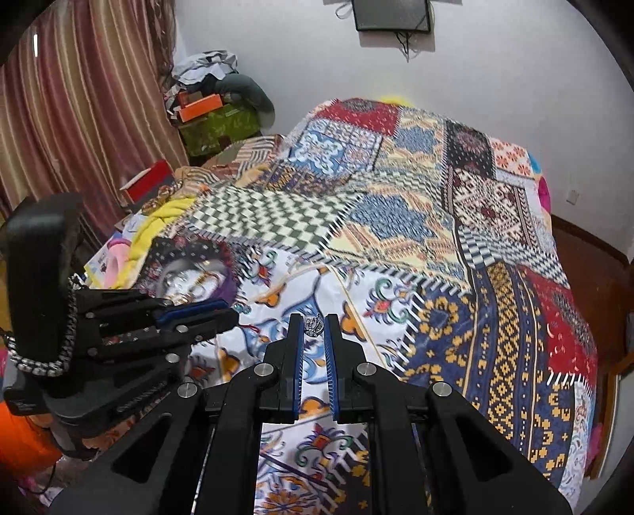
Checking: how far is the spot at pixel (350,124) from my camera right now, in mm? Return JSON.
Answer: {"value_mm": 596}
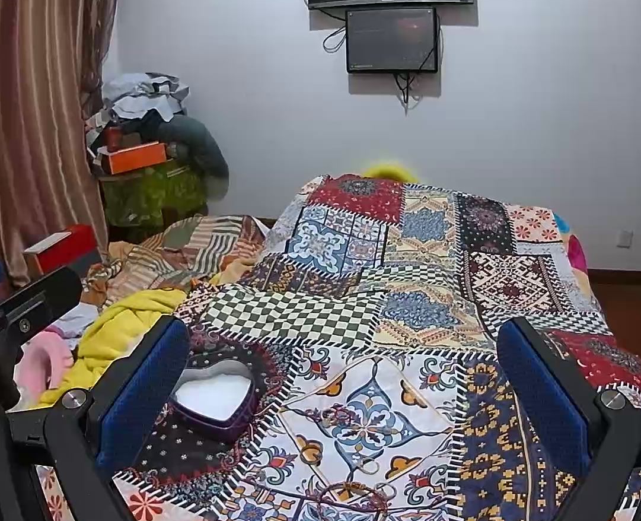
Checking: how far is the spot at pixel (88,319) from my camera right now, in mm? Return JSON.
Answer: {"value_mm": 753}
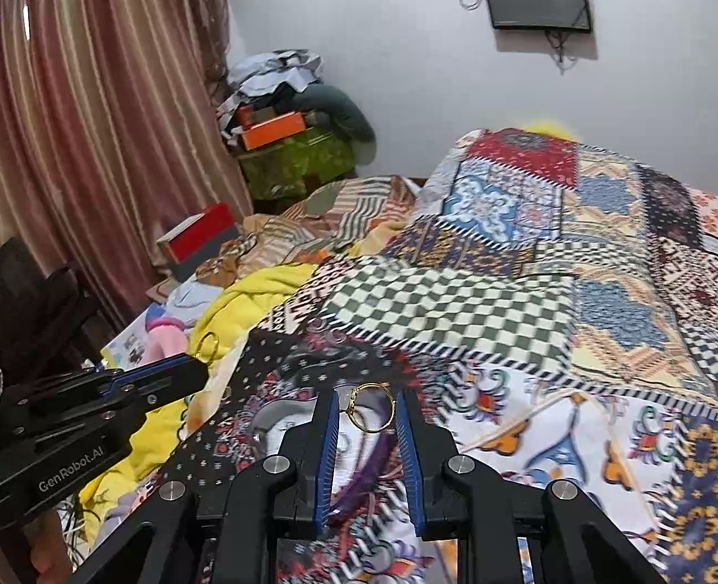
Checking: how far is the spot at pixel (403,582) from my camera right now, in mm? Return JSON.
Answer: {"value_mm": 149}
